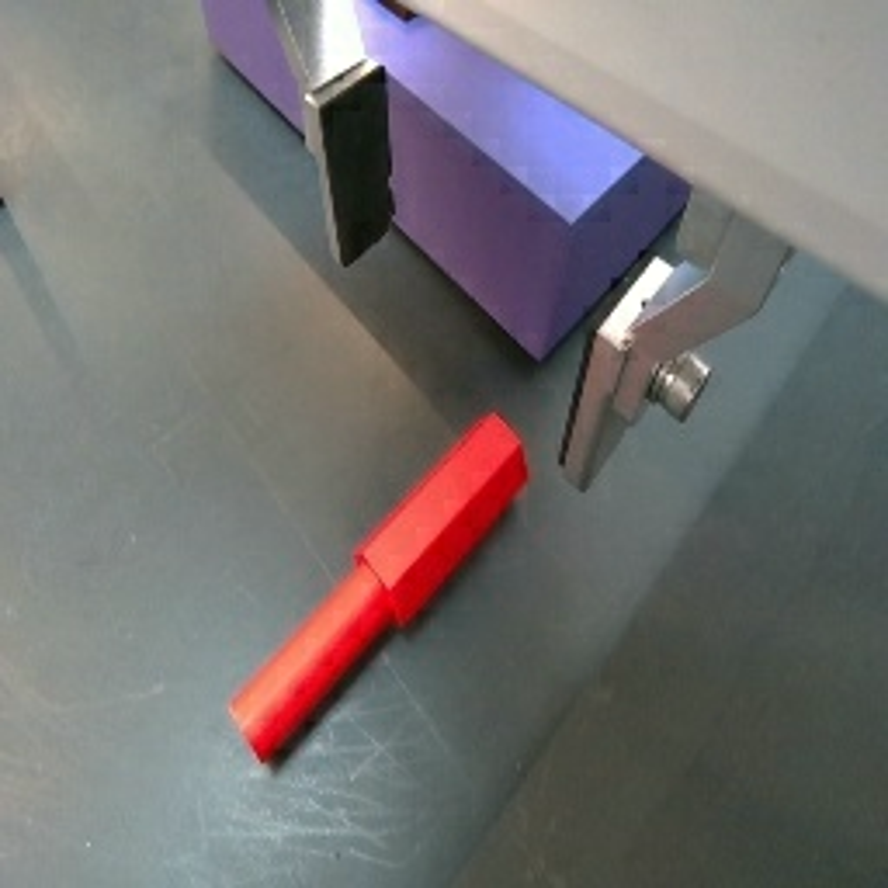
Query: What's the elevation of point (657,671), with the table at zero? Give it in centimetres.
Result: 2 centimetres
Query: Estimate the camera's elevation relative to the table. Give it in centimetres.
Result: 16 centimetres
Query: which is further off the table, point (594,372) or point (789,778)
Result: point (594,372)
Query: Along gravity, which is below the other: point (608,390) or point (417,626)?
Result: point (417,626)
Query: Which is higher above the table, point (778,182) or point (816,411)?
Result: point (778,182)
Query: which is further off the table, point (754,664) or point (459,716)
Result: point (754,664)
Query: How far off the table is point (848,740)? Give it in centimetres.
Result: 5 centimetres
